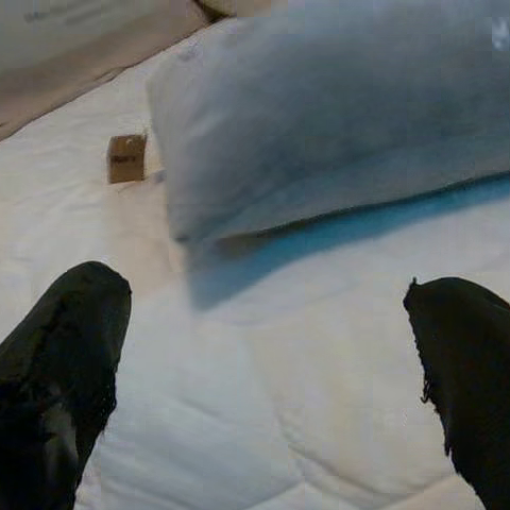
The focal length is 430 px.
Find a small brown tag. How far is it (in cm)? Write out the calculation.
Location: (125, 157)
Opposite edges: (126, 135), (126, 182)
Apparent size = 182 − 135 = 47 px
True size ≈ 4.7 cm
Distance from the camera = focal length × true size / apparent size = 430 × 4.7 / 47 = 43.0 cm
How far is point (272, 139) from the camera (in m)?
0.256
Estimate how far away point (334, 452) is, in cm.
21.5
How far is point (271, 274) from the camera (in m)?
0.294
